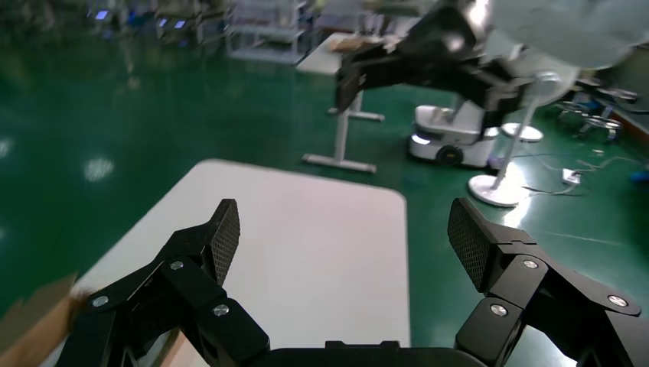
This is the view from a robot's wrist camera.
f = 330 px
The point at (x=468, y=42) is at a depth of 19.6 inches.
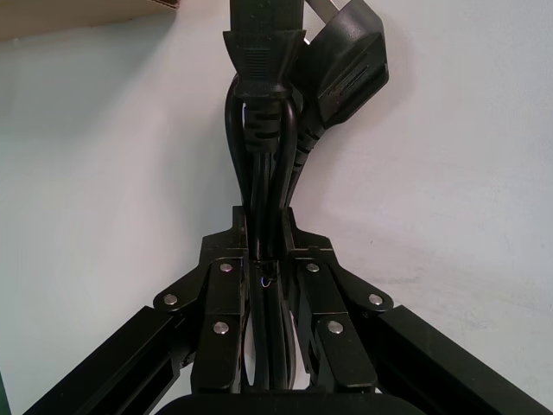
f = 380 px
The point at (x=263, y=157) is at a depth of 5.4 inches.
